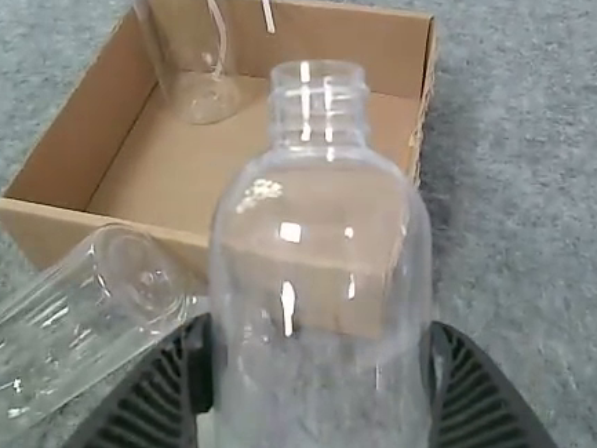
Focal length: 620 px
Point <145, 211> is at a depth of 35.1 cm.
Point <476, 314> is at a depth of 29.7 cm.
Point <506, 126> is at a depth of 36.9 cm.
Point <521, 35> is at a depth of 41.5 cm.
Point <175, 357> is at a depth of 11.7 cm.
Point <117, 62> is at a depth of 36.4 cm.
